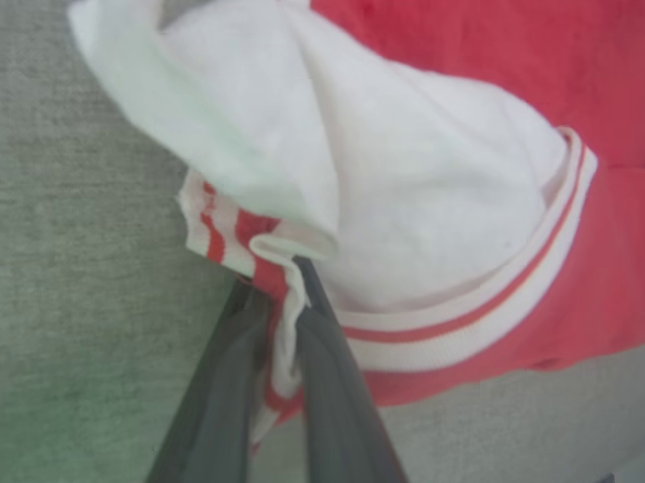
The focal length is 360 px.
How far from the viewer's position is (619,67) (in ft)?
0.524

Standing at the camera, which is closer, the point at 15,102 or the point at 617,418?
the point at 15,102

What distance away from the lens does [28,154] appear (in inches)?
2.95

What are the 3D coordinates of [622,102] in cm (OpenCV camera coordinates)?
(13.2, -6.2, 16.2)

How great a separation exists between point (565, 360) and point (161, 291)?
0.528ft

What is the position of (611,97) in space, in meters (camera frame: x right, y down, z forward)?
(0.125, -0.062, 0.159)

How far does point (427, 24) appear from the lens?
114 millimetres

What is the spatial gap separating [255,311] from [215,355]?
14mm

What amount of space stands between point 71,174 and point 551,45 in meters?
0.171

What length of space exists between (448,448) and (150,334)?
11.9cm

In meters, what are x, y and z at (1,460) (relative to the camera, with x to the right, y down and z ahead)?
(-0.077, 0.053, 0.077)

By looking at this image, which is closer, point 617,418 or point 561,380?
point 561,380

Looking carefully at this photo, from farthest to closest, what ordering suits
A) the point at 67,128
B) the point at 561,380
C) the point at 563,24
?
the point at 561,380 → the point at 563,24 → the point at 67,128

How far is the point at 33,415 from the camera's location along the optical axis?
0.079 metres

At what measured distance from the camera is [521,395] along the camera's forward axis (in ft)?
0.509

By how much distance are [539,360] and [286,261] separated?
0.122m

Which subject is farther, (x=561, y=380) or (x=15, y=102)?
(x=561, y=380)

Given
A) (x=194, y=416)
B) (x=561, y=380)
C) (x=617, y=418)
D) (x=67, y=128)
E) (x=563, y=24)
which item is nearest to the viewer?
(x=194, y=416)

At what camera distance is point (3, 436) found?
7.6 centimetres

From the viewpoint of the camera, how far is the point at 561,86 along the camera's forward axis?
0.145m

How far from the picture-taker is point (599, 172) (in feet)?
0.506

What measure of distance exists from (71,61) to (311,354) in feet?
0.286

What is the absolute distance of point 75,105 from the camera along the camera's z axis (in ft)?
0.257
